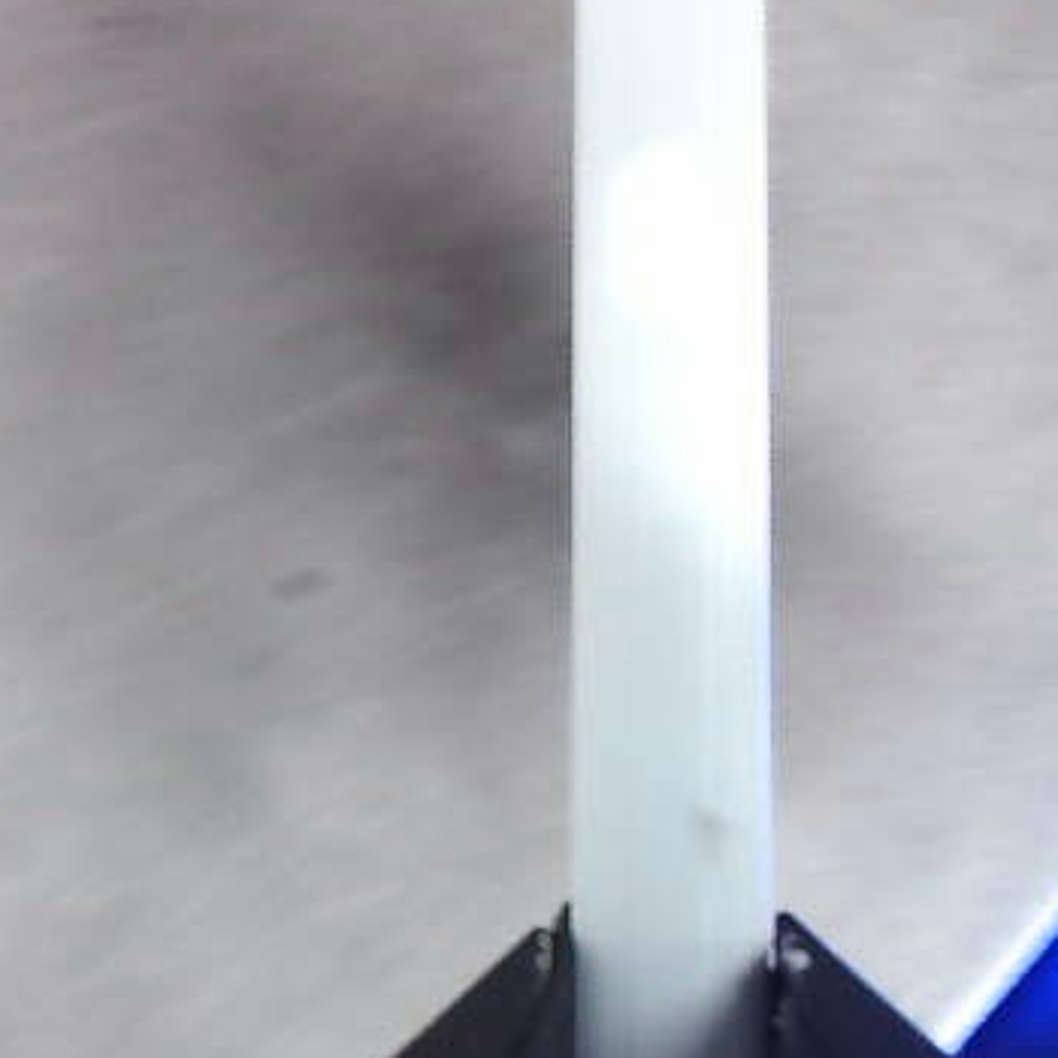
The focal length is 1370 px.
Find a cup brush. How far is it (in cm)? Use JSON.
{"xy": [672, 563], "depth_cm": 11.7}
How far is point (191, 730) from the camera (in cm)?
27.5
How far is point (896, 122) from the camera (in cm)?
25.5
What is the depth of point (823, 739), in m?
0.26
